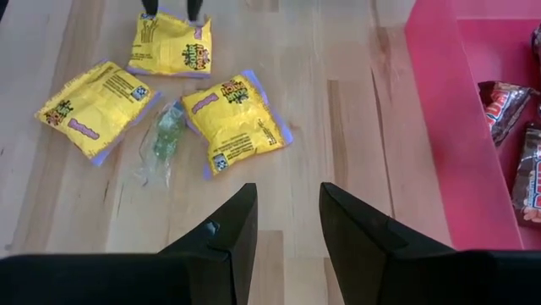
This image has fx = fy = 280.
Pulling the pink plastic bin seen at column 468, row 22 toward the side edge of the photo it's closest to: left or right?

right

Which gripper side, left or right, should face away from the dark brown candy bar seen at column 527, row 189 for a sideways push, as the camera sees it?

left

